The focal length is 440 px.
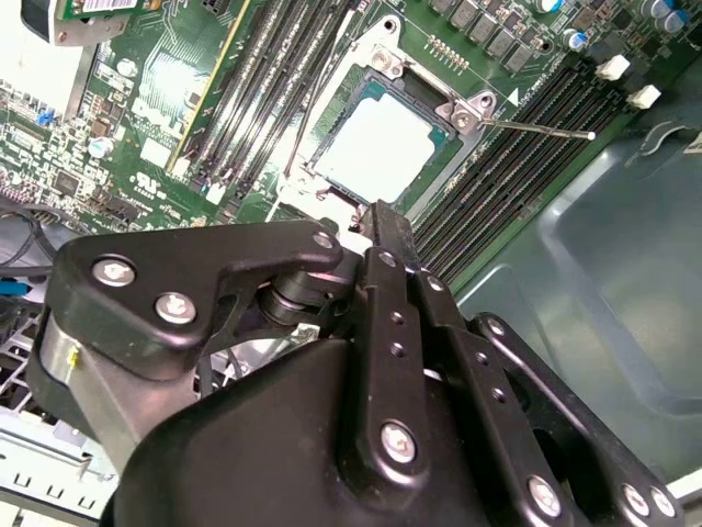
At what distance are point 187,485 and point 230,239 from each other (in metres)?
0.06

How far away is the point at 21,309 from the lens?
229 millimetres

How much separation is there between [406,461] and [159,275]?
0.172ft

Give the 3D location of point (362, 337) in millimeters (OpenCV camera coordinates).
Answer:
(3, 16, 88)

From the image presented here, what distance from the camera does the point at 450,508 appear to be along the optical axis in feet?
0.22

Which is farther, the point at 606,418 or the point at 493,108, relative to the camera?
the point at 493,108

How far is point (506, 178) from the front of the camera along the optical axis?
0.731ft

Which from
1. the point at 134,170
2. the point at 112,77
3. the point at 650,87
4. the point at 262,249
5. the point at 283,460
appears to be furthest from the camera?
the point at 134,170

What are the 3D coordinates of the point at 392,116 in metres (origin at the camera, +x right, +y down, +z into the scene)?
(0.020, -0.067, 0.204)

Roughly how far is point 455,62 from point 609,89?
6.9cm

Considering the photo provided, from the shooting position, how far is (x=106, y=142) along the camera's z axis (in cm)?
22.4

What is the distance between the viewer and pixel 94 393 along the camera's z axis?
7.0 centimetres

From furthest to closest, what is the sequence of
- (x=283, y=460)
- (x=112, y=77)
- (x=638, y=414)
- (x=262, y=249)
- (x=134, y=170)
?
1. (x=134, y=170)
2. (x=112, y=77)
3. (x=638, y=414)
4. (x=262, y=249)
5. (x=283, y=460)

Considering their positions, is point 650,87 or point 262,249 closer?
point 262,249

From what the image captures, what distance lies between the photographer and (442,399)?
3.56 inches

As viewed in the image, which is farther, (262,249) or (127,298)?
(262,249)

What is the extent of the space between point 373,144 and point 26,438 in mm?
244

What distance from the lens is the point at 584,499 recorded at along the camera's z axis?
86 millimetres

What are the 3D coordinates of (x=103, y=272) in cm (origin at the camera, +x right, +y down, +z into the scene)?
(-4.1, 0.2, 7.2)

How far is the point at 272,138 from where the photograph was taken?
0.22m

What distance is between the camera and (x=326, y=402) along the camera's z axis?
76mm

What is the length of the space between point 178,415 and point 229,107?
0.582ft

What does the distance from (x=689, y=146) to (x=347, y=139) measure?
14.4 cm
